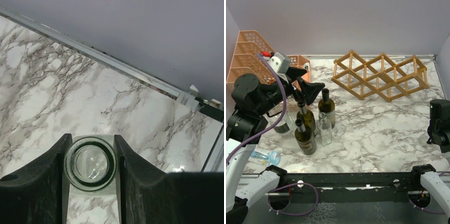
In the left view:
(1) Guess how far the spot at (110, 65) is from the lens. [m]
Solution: About 0.420 m from the camera.
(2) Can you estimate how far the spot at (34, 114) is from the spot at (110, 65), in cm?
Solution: They're about 18.3 cm apart.
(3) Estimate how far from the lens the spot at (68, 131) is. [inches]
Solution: Roughly 14.9 in.
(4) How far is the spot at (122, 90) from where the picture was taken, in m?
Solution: I'd estimate 0.395 m.
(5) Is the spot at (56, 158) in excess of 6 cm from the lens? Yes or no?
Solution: yes
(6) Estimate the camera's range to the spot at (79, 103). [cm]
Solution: I'd estimate 39.2 cm.
